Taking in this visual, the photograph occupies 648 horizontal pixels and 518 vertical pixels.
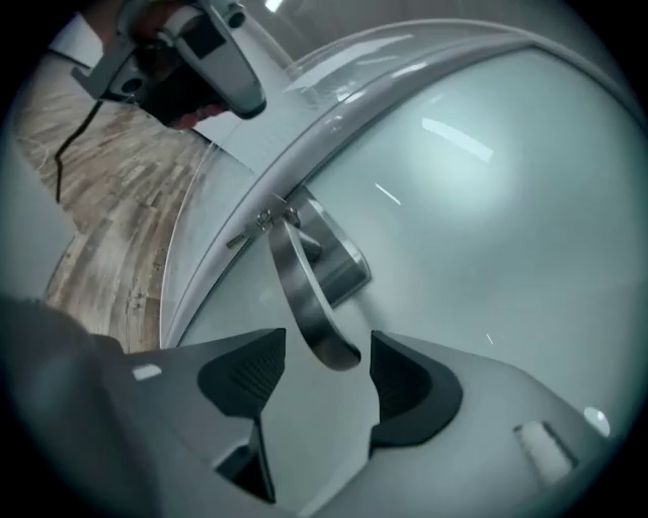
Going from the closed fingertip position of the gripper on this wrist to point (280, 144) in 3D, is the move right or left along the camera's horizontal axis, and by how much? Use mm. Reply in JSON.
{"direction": "left", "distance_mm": 64}

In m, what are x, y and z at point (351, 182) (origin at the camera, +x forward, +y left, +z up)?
(0.184, -0.033, 0.095)

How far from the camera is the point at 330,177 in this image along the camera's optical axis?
20.4 centimetres

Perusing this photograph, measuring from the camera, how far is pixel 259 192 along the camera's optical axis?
0.210 meters

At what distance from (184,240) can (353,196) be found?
0.380 m

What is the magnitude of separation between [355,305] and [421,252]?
80 millimetres

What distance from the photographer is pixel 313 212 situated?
18.5 centimetres

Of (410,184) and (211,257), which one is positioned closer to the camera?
(410,184)

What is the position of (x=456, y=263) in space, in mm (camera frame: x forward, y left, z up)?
(108, -111, -6)

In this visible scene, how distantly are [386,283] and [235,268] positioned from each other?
270mm

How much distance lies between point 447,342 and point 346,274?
0.363 ft

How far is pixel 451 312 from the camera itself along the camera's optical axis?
0.104 meters

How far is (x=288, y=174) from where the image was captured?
0.664 feet

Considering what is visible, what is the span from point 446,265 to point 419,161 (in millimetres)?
121

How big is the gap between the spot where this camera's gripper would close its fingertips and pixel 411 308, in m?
0.084

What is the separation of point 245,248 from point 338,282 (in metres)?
0.198

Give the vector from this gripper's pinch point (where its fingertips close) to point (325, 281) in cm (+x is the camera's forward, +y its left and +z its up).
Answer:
(5.3, -0.6, 2.7)

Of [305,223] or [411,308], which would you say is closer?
[411,308]

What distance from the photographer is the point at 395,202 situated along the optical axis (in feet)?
0.490

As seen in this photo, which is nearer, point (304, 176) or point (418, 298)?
point (418, 298)

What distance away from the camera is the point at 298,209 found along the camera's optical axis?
20.0 cm

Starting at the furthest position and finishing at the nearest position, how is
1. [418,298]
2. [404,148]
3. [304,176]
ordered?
[304,176]
[404,148]
[418,298]

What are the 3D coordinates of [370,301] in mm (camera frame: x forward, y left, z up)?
(141, -42, -44)

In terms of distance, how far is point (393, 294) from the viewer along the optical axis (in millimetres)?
131

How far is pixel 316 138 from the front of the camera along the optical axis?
18.3 centimetres

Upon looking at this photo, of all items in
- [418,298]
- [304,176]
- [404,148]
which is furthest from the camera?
[304,176]
